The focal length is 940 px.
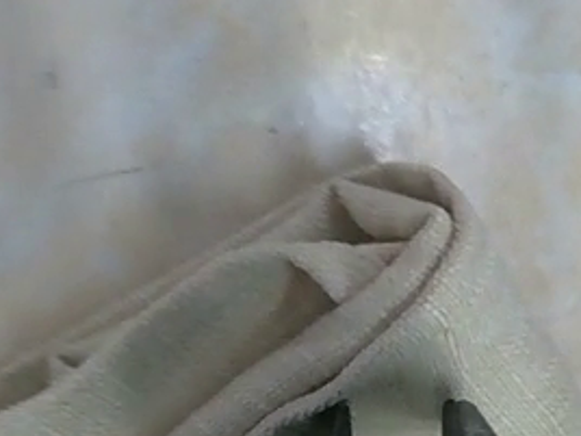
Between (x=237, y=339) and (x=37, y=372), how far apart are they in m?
0.031

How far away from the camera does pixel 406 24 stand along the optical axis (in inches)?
6.08

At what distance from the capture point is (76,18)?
13.9cm

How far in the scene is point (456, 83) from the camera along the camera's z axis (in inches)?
6.28

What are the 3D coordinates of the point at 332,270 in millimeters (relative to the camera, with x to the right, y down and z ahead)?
(7, 9, 151)

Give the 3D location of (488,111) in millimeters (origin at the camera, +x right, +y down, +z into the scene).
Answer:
(35, -18, 163)

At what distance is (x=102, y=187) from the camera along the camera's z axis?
14.6cm

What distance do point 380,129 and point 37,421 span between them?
72mm

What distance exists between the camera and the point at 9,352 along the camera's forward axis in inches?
5.79

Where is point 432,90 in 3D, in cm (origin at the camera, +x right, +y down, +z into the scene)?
(2.4, -2.1, 15.8)

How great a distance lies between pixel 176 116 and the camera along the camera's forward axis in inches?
5.77

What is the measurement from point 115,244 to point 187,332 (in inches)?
0.69

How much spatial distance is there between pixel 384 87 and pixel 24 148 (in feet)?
0.186

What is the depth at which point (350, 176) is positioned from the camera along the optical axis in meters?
0.157

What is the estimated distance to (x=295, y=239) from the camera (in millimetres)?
154

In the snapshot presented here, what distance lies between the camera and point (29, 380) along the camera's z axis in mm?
149
